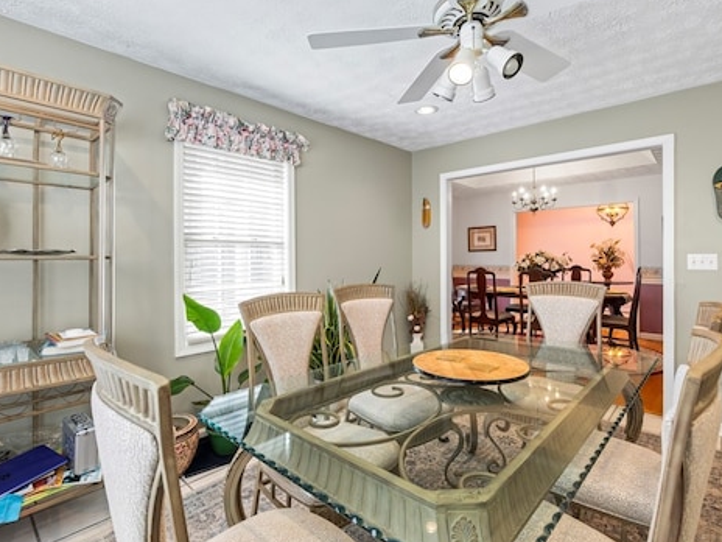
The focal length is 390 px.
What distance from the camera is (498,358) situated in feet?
6.26

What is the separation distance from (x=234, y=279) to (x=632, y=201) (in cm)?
655

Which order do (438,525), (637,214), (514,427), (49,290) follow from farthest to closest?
(637,214) → (49,290) → (514,427) → (438,525)

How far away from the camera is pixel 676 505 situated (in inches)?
30.4

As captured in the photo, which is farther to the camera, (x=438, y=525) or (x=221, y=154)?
(x=221, y=154)

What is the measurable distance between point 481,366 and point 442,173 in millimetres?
3003

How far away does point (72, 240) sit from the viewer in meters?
2.19

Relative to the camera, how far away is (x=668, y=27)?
2032 millimetres

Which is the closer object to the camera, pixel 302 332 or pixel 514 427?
pixel 514 427

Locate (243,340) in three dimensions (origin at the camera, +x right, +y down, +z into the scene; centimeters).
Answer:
(-80, 46, 269)

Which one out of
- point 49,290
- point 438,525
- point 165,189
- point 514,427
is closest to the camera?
point 438,525

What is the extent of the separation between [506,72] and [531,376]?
1.41 meters

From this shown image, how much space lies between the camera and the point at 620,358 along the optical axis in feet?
7.29

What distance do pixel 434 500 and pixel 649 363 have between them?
72.5 inches

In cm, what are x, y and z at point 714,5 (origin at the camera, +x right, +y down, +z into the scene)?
(175, -131, 184)

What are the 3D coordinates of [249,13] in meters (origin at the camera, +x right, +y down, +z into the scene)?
(-0.56, -1.30, 1.89)

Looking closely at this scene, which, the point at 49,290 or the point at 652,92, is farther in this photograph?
the point at 652,92

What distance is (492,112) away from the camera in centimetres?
329

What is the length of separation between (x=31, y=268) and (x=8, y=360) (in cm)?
52

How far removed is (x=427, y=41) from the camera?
85.3 inches

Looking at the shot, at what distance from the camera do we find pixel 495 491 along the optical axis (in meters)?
0.95

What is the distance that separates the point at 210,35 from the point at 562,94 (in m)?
2.51

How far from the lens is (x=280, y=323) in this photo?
2057mm
